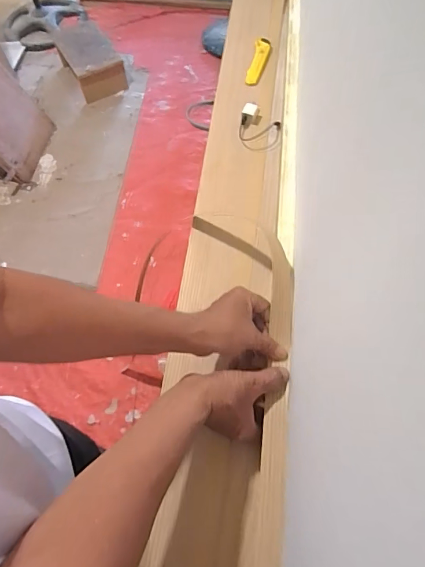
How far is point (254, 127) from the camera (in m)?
0.811
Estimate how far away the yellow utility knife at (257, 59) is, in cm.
93.7
